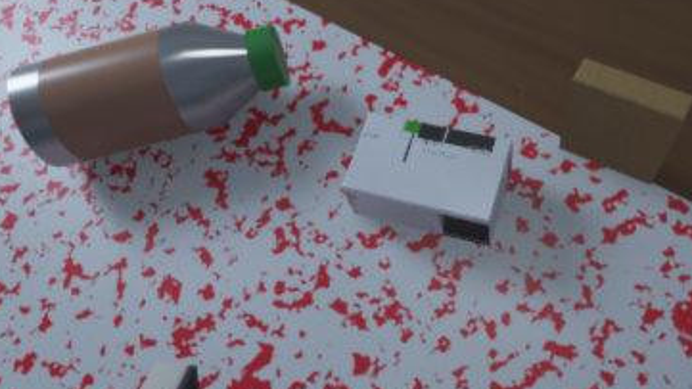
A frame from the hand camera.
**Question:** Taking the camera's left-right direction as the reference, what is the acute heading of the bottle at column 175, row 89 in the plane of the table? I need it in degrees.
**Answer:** 9 deg

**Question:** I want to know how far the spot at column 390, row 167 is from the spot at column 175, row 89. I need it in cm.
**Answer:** 10.7 centimeters

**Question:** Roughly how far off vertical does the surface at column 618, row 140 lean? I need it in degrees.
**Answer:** 0 deg

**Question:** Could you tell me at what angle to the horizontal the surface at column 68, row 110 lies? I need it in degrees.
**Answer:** 40 deg

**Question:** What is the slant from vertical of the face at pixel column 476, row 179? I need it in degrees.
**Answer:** 90 deg

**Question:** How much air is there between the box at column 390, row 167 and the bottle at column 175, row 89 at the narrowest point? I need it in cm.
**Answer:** 4.9 centimeters

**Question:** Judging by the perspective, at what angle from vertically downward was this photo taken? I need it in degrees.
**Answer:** 28 deg

